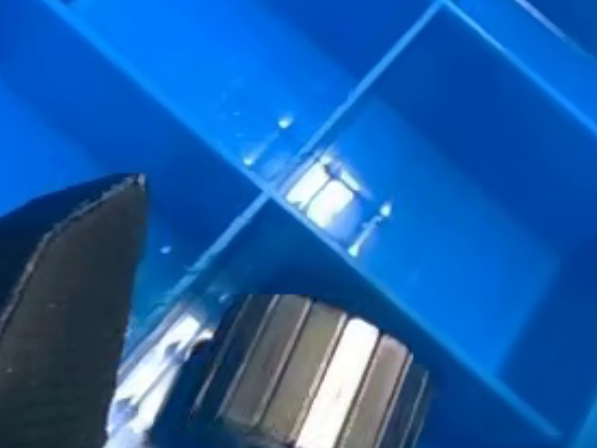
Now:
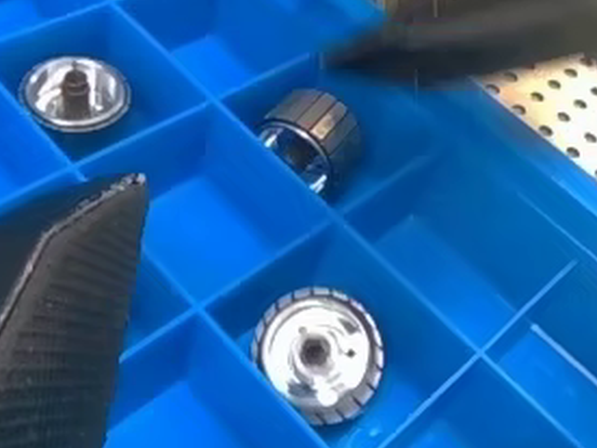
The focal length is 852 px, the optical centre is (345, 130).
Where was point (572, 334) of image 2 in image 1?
out of view
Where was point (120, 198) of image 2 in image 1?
on the gripper
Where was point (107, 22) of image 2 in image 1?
out of view
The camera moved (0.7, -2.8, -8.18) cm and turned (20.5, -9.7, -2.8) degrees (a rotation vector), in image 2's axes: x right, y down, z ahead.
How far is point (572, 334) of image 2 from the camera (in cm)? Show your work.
Same point in image 1: out of view, so can't triangulate
Depth by eye ≈ 27.1 cm
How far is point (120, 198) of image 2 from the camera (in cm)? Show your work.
Same point in image 1: it moves with the camera, so can't triangulate
Depth by eye ≈ 9.4 cm
